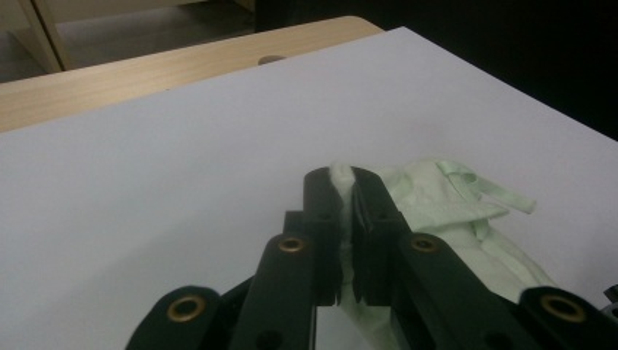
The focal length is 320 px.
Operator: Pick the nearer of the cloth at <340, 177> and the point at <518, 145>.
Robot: the cloth at <340, 177>
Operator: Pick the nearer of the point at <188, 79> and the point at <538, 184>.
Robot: the point at <538, 184>
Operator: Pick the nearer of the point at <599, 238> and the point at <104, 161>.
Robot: the point at <104, 161>
